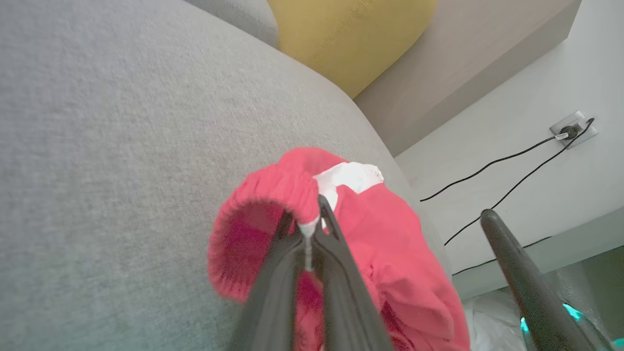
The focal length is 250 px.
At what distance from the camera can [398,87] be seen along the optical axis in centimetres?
80.9

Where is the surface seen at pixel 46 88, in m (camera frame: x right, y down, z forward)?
(-0.134, -0.044, 0.119)

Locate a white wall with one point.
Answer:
(571, 62)

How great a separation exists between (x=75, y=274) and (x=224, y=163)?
0.107m

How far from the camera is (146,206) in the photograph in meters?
0.126

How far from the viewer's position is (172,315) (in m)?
0.110

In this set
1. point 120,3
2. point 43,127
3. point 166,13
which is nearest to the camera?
point 43,127

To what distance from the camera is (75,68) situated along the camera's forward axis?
5.43 inches

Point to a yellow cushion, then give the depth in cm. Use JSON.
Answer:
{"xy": [348, 31], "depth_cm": 65.5}

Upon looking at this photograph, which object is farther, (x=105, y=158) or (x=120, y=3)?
(x=120, y=3)

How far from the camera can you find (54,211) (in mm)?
97

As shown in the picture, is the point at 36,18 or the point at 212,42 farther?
the point at 212,42

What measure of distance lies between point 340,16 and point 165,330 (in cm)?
68.9

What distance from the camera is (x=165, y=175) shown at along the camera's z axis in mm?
143

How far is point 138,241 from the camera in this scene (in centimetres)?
11.5

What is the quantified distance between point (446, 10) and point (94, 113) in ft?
2.933

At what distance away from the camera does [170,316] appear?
10.9 centimetres

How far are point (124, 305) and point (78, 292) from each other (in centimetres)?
1.7

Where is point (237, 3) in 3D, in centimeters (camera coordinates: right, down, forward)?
(-16.4, -38.2, 55.8)
